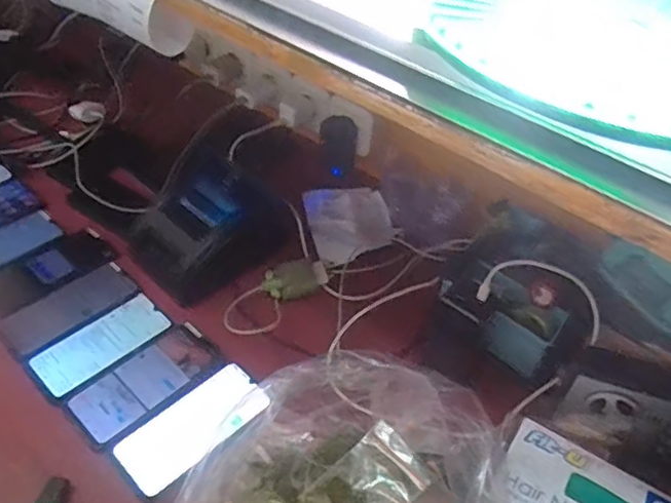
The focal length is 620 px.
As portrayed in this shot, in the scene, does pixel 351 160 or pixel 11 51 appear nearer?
pixel 351 160

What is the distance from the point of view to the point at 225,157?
2.921 feet

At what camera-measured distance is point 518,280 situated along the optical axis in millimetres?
754

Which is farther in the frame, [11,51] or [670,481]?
[11,51]

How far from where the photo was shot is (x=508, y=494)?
1.842ft

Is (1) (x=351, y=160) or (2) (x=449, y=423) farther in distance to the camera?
(1) (x=351, y=160)

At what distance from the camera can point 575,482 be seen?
57.1cm

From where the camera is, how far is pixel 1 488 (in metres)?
0.618

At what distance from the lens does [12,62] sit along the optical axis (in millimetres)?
1058

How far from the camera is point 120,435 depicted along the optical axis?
655 mm

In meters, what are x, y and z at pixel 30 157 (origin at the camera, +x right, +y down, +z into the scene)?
(-0.469, -0.145, 0.945)

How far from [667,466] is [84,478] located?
0.587 meters

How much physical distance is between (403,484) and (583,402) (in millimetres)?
211

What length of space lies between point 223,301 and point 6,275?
10.98 inches

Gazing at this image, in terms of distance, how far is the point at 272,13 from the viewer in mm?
423

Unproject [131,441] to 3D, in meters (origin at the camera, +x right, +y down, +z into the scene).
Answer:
(-0.218, 0.203, 0.656)

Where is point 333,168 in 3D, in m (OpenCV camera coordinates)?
(-0.003, -0.120, 0.895)

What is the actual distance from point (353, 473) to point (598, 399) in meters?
0.255

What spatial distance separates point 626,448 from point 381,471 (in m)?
0.263

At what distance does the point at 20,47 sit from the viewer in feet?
3.490

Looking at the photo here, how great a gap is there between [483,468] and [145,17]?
0.450m

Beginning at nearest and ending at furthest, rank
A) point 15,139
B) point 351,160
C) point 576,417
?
point 576,417
point 351,160
point 15,139

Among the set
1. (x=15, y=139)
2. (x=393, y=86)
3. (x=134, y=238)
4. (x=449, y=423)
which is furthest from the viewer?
(x=15, y=139)
